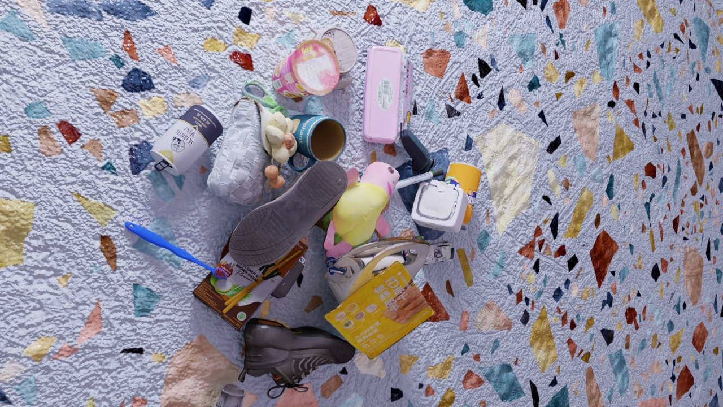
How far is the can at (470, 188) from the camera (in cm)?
120.7
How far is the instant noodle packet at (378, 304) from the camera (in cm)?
96.3
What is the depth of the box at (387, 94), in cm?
109.9
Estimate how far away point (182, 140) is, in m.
0.813
